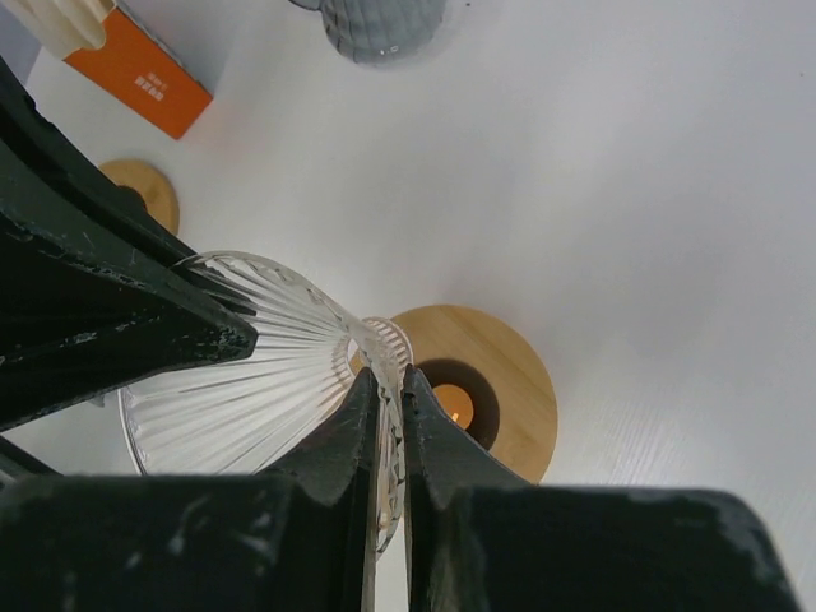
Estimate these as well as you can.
**Determine whether the orange box at pixel (134, 66) is wider than 11 centimetres.**
No.

**Give me the range from the camera to the orange box at pixel (134, 66). Reply in plain English.**
The camera is separated from the orange box at pixel (134, 66) by 39.3 centimetres.

